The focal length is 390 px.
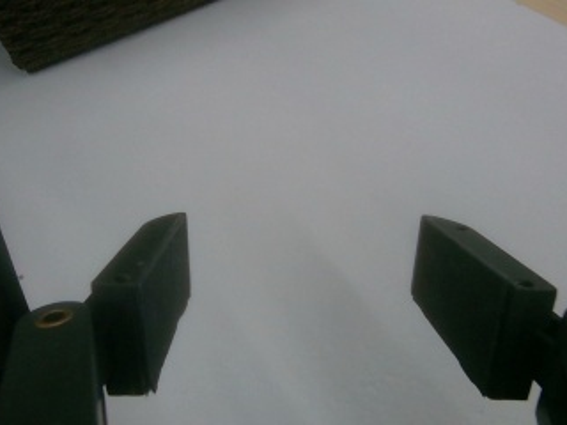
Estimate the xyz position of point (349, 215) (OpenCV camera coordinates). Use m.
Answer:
(0.044, 0.002, 0.257)

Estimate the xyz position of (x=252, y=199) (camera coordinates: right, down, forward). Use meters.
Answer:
(-0.021, -0.009, 0.263)

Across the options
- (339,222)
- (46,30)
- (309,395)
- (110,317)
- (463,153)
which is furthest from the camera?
(46,30)

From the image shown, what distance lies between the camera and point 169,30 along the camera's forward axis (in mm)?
371

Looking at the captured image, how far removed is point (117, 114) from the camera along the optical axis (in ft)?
1.012

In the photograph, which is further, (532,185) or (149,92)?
(149,92)

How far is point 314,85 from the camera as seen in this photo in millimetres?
327

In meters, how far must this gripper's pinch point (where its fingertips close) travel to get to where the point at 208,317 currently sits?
0.127

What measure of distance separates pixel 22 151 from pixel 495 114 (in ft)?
1.209

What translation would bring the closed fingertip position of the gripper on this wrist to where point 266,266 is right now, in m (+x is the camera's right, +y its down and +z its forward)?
(-0.014, 0.027, 0.123)

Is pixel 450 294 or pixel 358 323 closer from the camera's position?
pixel 450 294

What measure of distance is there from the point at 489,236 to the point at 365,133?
112 mm

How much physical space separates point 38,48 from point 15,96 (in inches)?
1.81

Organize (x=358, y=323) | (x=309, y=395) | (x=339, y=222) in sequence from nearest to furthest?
(x=309, y=395)
(x=358, y=323)
(x=339, y=222)

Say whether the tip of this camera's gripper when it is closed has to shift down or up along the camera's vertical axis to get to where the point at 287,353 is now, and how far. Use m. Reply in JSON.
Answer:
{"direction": "down", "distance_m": 0.070}

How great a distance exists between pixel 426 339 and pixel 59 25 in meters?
0.370

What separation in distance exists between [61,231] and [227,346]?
138 mm

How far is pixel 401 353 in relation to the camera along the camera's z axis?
209 millimetres

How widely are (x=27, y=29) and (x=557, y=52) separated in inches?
17.90

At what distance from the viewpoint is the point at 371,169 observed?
278mm

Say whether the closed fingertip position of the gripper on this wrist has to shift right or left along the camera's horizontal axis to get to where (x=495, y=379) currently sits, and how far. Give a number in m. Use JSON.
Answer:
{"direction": "right", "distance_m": 0.037}

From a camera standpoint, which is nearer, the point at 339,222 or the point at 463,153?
the point at 339,222

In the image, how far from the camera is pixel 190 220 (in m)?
0.254

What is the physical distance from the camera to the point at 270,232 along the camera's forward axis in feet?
0.815

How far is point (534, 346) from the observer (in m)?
0.073

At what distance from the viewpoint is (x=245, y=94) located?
1.051 feet

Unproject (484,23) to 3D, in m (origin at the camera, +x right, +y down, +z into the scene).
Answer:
(0.191, -0.180, 0.372)
